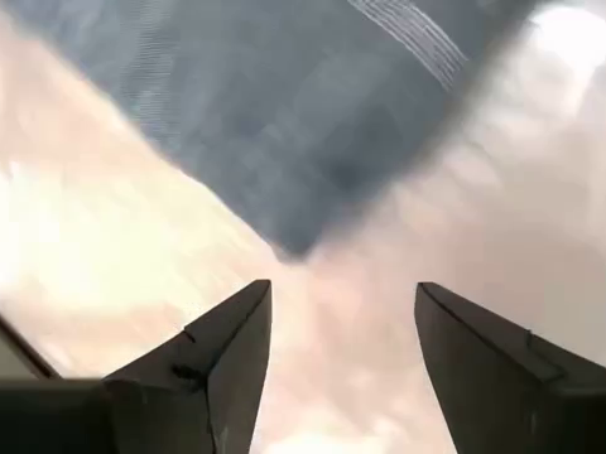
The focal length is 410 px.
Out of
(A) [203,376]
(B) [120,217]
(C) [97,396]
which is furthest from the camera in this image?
(B) [120,217]

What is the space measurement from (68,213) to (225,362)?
0.196 meters

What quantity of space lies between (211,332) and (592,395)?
0.058 m

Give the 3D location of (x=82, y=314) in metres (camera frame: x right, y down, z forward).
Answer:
(-0.120, 0.048, 0.221)

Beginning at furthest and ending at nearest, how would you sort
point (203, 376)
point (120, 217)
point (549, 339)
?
point (120, 217), point (549, 339), point (203, 376)

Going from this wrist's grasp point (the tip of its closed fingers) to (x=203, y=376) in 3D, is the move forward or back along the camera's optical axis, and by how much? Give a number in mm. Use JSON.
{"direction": "back", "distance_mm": 51}

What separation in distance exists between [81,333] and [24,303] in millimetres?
51

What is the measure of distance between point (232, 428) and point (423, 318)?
0.052 m

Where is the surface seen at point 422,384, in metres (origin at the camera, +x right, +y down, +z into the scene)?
(0.043, 0.057, 0.147)

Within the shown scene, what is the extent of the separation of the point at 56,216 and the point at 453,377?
0.731 ft

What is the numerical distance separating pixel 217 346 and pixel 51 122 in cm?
21.1

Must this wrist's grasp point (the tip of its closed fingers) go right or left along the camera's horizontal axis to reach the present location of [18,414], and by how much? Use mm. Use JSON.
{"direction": "left", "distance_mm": 35}

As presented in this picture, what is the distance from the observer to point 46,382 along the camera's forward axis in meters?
0.036

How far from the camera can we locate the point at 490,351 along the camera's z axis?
0.070m

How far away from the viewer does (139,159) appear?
0.197 m

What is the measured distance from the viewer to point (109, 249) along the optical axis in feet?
0.687

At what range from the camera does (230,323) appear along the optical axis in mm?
77

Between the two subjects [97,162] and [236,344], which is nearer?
[236,344]

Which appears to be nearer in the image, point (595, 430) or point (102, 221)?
point (595, 430)

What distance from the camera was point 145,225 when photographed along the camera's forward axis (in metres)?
0.198

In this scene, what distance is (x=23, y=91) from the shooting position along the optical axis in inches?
9.03

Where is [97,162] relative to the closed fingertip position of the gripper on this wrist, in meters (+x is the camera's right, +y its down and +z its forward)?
(-0.116, -0.052, 0.100)

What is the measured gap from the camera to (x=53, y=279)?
230 mm

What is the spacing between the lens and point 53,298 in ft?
0.759

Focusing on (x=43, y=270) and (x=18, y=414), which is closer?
(x=18, y=414)

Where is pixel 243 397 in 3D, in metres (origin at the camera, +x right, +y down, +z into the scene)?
(-0.011, 0.032, 0.077)

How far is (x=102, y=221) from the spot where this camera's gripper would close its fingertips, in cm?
15.3
